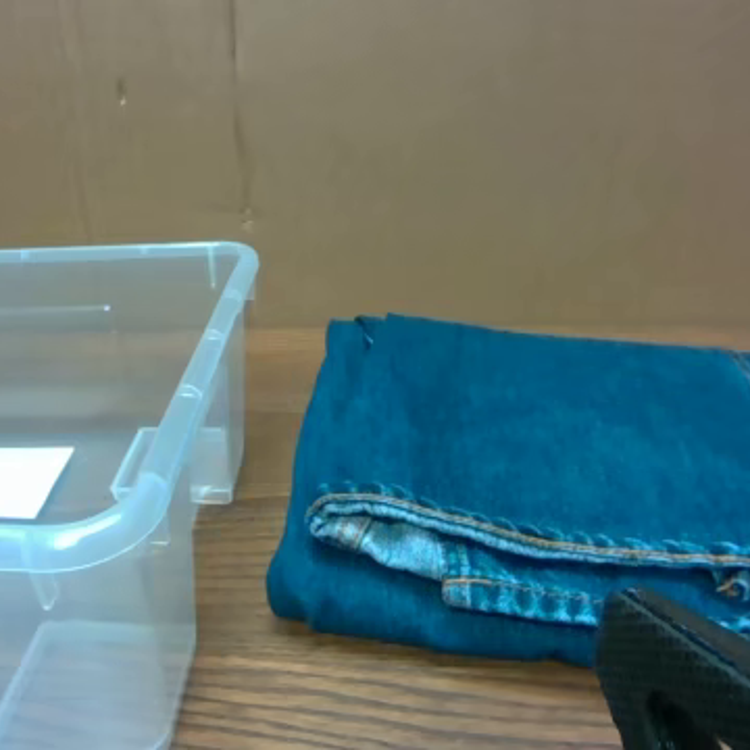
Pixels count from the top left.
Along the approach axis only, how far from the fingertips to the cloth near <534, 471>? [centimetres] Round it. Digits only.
22
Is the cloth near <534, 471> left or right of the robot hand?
right
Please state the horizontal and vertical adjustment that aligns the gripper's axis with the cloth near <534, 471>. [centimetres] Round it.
right by 13, then down by 12
